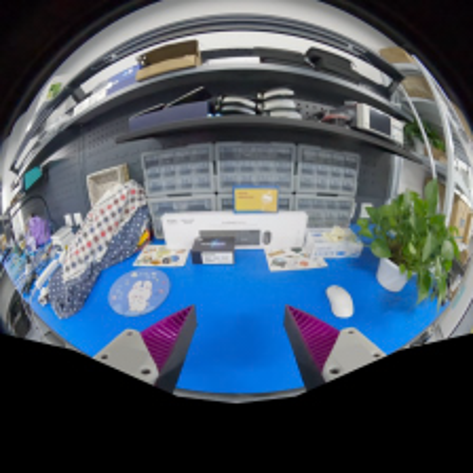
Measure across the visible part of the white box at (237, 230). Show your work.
Actual size ≈ 52.8 cm
Endpoints: (163, 230), (305, 230)
Size in the image = 305 − 163 = 142 px
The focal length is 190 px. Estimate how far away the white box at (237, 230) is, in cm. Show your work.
Distance from the camera = focal length × actual size ÷ size in the image = 190 × 52.8 ÷ 142 = 70.6 cm
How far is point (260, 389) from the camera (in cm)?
24.9
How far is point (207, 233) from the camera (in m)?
0.661
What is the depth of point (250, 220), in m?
0.635
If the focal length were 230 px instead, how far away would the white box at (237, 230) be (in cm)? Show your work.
Distance from the camera = focal length × actual size ÷ size in the image = 230 × 52.8 ÷ 142 = 85.5 cm
